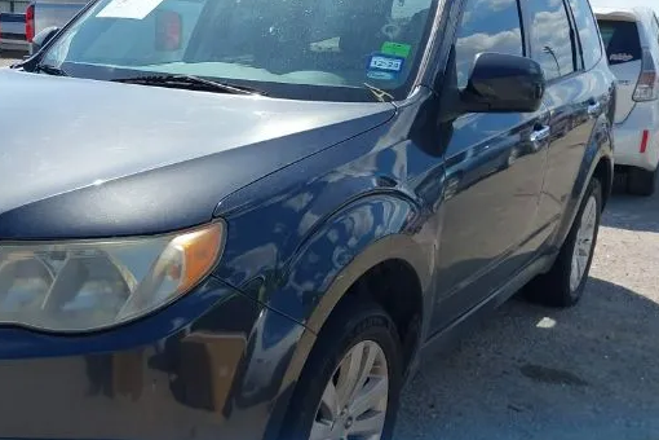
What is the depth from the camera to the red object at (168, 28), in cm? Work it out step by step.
Edges: (168, 10), (168, 51)
Physical size across the line of sight ~ 16.0 cm
Size in the image = 51 - 10 = 41 px
Focal length ~ 940 px
Depth = focal length * physical size / size in the image = 940 * 16.0 / 41 = 366.8 cm
